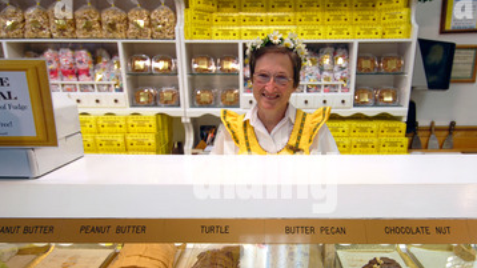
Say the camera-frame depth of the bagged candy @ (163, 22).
approximately 7.1 ft

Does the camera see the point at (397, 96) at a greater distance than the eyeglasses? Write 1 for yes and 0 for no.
1

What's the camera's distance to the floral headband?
approximately 5.1 ft

